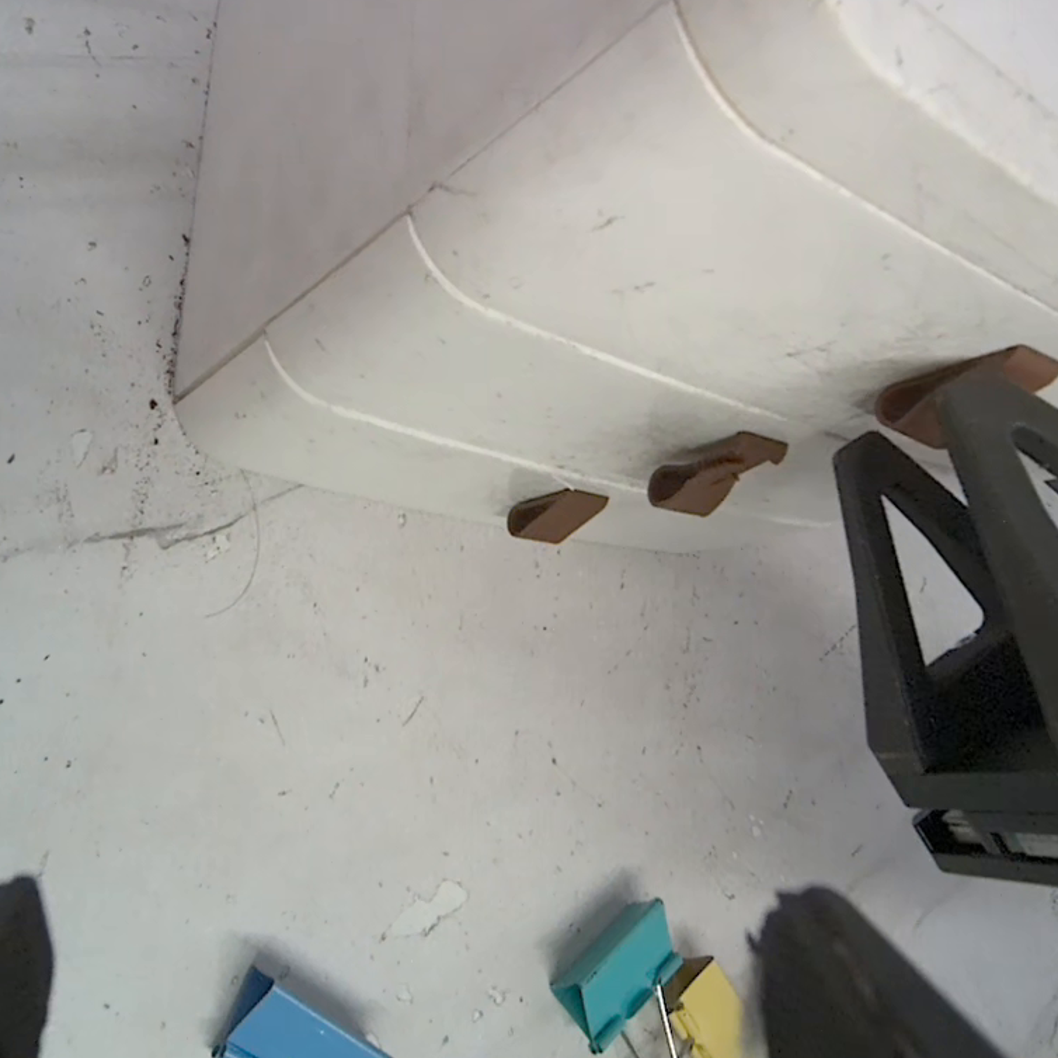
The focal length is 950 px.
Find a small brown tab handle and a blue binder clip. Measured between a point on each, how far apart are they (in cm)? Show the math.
Small brown tab handle: pixel (689, 483), depth ≈ 29.1 cm
Blue binder clip: pixel (288, 1051), depth ≈ 28.8 cm
Gap in the image plane ≈ 20.3 cm
Depth gap = 29.1 − 28.8 = 0.3 cm
Total distance = √(gap in the image plane² + depth gap²) = √(20.3² + 0.3²) = 20.3 cm
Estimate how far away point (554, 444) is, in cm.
29.8
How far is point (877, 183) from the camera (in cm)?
16.2
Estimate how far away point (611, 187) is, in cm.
17.4
